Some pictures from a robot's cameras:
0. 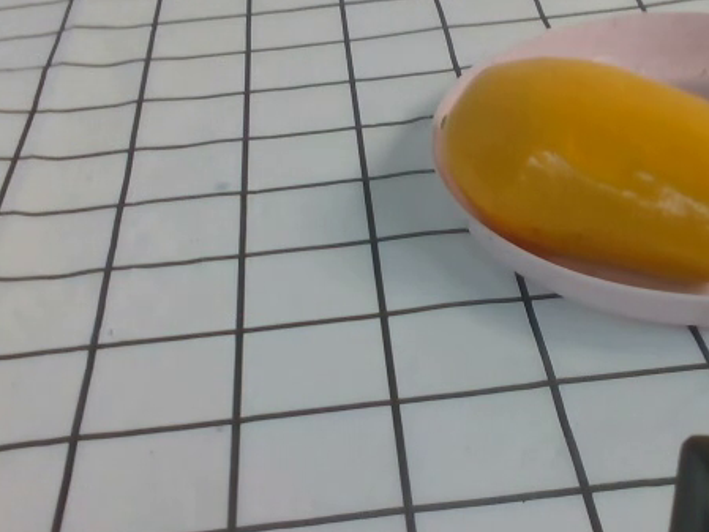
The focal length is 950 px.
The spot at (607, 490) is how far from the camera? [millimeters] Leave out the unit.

252

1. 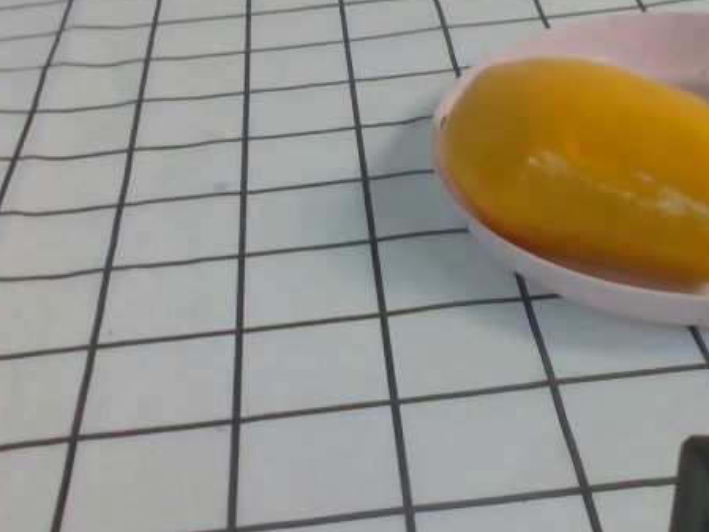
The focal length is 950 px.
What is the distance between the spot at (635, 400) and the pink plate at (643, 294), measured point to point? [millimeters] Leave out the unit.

32

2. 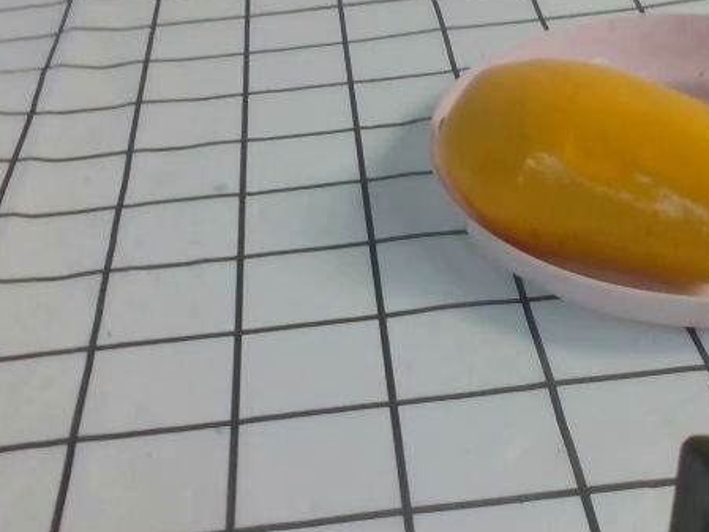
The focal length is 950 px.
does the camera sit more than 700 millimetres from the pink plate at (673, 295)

No

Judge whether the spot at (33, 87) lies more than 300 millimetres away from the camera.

Yes

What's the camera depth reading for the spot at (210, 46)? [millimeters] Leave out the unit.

479

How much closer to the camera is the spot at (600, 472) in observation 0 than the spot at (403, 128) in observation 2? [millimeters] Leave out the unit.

146

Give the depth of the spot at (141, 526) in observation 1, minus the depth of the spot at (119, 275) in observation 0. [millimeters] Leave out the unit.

-86

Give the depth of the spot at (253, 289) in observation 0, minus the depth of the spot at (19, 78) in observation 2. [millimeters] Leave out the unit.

-139

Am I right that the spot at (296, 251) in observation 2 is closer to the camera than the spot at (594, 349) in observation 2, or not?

No

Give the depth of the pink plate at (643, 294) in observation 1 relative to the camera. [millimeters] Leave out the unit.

282

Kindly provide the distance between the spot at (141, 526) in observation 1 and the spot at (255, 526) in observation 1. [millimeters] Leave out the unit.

31

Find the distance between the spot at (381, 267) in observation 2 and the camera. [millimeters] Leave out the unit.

334

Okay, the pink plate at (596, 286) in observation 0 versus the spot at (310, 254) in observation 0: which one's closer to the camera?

pink plate at (596, 286) in observation 0

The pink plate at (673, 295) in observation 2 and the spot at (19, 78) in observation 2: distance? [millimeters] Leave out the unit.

333

